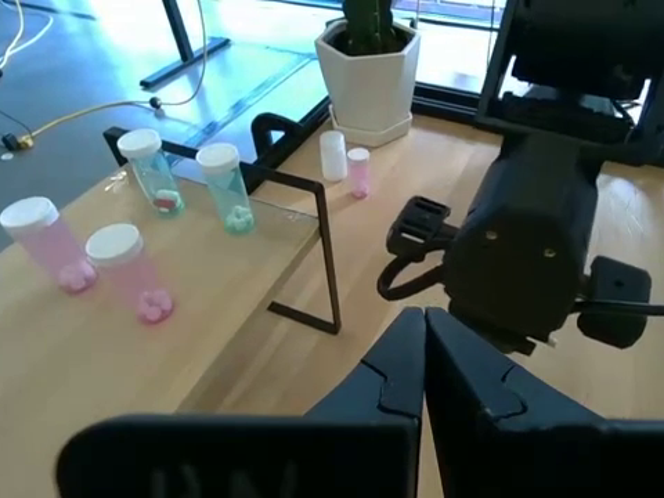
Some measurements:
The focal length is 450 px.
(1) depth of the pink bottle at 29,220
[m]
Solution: ~0.254 metres
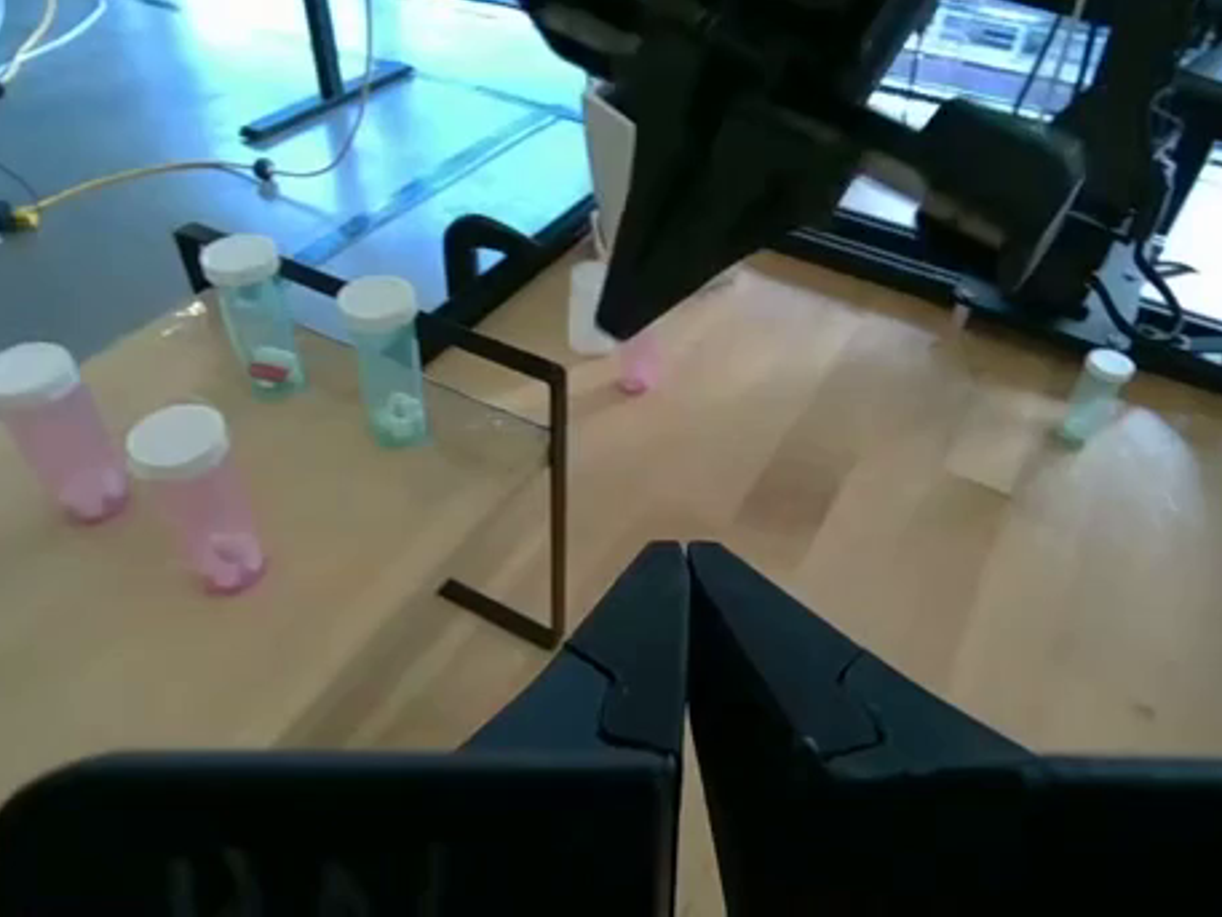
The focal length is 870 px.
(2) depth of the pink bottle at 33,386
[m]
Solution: ~0.268 metres
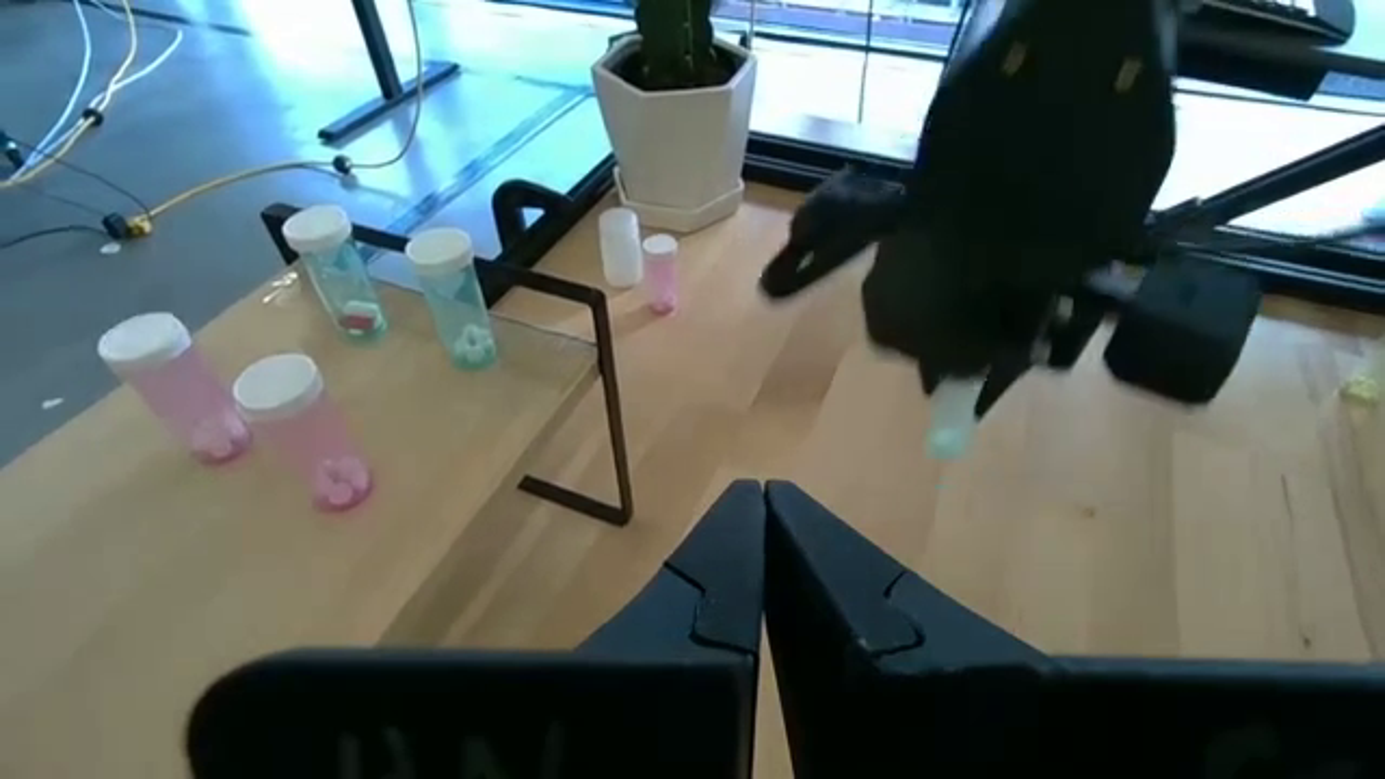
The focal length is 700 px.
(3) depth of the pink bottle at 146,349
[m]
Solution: ~0.255 metres
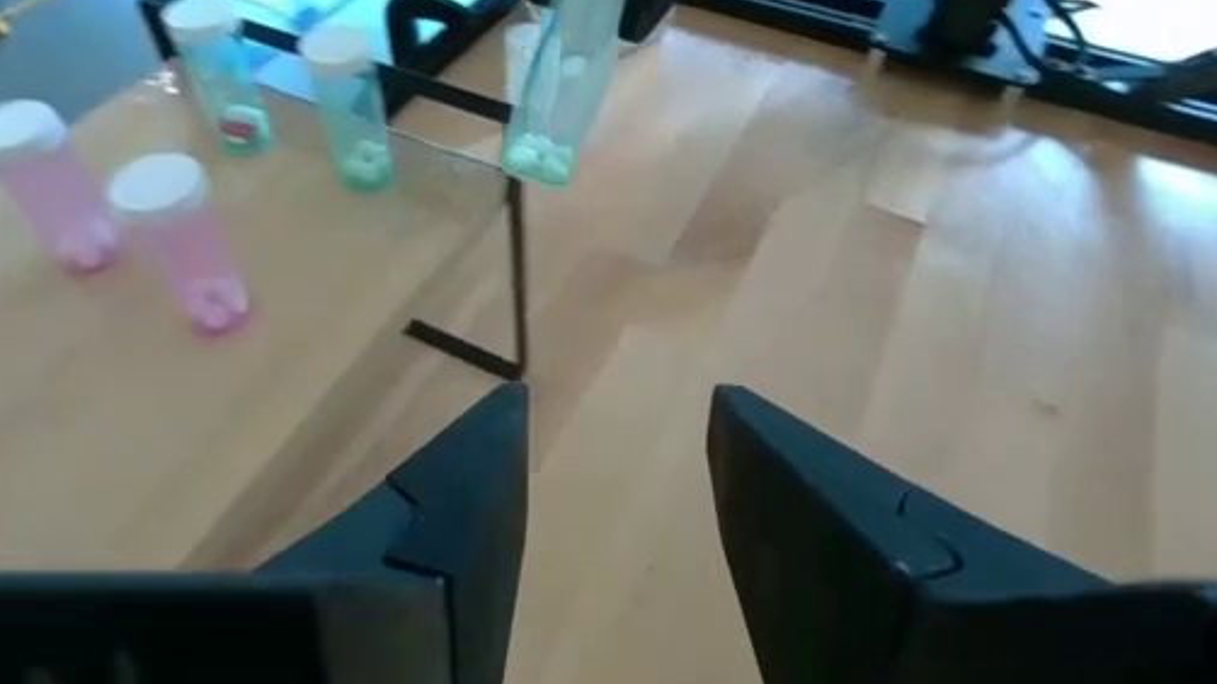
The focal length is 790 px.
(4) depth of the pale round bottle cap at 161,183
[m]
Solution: ~0.240 metres
